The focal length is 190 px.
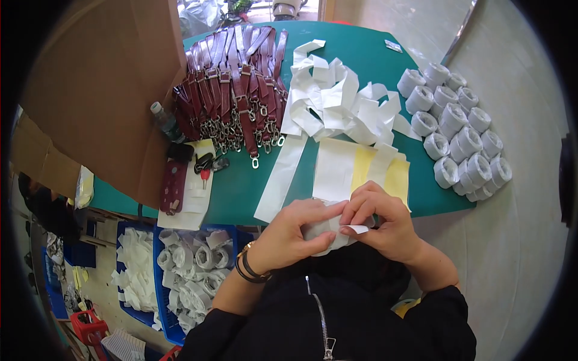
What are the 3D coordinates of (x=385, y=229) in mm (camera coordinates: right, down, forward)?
(113, 60, 200)

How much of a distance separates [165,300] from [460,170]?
1.38 metres

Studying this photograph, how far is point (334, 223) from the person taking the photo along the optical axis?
9.06 inches

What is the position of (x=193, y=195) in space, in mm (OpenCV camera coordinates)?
(-282, 42, 473)

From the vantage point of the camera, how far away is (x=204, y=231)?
78.0 centimetres

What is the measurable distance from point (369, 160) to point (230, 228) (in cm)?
61.5

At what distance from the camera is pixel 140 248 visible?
82.4 centimetres

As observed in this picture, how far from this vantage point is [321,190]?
47.5 cm

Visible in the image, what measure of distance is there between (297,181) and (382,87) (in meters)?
0.43

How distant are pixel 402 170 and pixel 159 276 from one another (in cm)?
111.7

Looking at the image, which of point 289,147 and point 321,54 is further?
point 321,54

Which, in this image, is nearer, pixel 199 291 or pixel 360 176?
pixel 360 176

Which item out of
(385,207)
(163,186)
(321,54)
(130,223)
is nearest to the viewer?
(385,207)

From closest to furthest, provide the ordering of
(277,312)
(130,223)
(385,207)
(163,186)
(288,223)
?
(385,207)
(288,223)
(277,312)
(163,186)
(130,223)

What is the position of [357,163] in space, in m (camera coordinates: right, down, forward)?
(0.184, -0.048, 0.501)

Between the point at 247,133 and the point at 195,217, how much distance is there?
27.2 cm

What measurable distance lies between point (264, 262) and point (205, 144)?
0.43 m

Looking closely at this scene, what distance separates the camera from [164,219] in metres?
0.44

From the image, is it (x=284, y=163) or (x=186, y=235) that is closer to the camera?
(x=284, y=163)

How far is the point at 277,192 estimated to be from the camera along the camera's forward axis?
483 mm

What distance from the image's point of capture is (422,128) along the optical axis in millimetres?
516

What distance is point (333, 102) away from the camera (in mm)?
525

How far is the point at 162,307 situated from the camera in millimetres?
590
